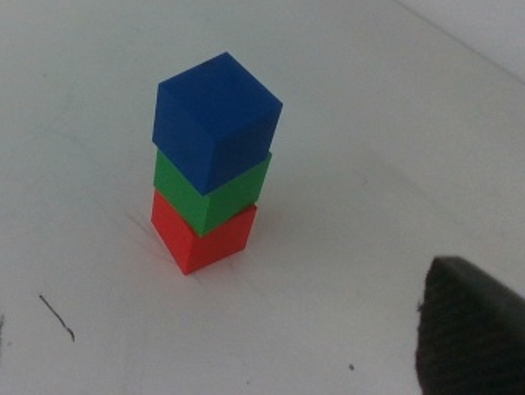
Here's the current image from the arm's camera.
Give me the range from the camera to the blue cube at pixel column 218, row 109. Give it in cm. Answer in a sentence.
Looking through the camera, the blue cube at pixel column 218, row 109 is about 38.3 cm away.
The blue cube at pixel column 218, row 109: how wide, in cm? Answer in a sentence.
To fit around the blue cube at pixel column 218, row 109, the fingers should spread 7.0 cm.
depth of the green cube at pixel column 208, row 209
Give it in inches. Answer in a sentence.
The camera sees the green cube at pixel column 208, row 209 at a depth of 16.6 in.
